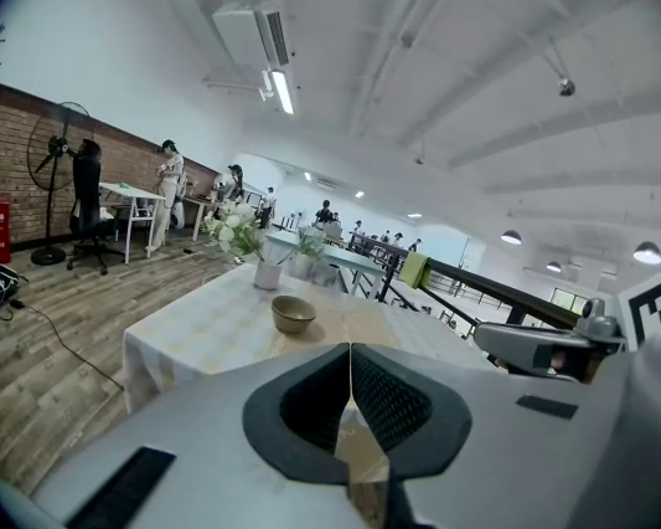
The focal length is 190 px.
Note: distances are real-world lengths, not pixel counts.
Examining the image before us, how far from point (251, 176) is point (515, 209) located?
7.110 metres

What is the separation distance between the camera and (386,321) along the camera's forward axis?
67.8 cm

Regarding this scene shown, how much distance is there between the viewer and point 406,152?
12.110 ft

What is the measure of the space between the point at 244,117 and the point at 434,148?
4.314 m

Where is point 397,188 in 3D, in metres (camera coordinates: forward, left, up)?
(3.983, -1.554, 1.792)

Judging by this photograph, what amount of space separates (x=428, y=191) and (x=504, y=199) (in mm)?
2155

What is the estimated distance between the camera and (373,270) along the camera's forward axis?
1698mm

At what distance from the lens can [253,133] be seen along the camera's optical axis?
142.02 inches

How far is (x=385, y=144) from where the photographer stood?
3.674 metres

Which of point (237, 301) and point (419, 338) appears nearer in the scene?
point (237, 301)

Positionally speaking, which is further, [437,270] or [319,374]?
[437,270]

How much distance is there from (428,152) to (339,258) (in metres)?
3.791

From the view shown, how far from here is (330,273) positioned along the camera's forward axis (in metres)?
3.760

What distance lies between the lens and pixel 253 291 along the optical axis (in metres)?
0.577

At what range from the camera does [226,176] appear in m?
3.771

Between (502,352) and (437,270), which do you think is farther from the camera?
(437,270)

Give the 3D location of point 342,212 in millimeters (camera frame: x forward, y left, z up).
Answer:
(5211, -346, 1481)

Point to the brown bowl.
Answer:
(293, 311)
